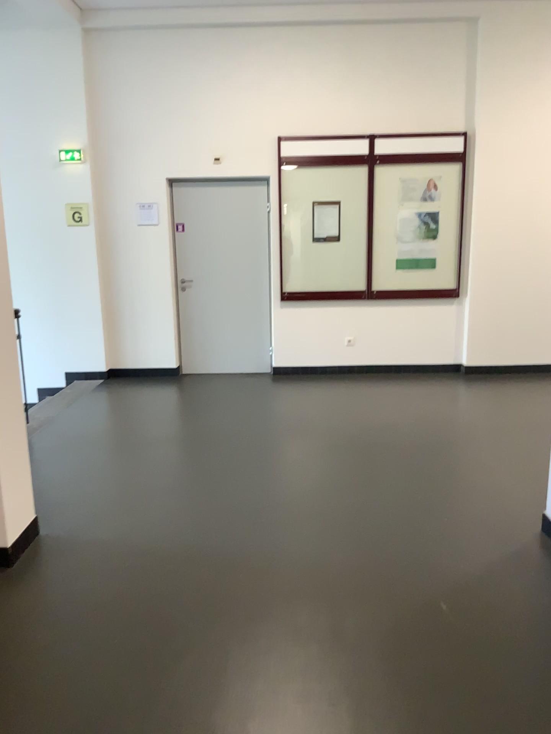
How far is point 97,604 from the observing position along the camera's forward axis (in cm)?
245

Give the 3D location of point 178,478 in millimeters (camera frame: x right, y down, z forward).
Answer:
(-597, 690, 3709)

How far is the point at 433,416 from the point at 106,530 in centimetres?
282

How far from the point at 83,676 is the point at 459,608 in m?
1.41

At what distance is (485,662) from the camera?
2.10m

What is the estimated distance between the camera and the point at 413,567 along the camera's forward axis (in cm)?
269

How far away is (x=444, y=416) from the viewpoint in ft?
16.0

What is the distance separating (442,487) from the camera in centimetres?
355

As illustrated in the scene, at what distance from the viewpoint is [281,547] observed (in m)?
2.88

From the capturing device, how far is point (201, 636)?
2250mm

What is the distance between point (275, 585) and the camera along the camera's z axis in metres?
2.57

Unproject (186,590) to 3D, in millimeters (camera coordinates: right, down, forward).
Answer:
(-374, 937, 2543)

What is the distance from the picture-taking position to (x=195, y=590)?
8.34 feet

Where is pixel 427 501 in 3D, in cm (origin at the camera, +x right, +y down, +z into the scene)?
(83, 75, 336)

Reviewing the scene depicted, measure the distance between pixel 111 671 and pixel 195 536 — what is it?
37.7 inches

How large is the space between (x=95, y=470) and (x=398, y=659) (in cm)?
235
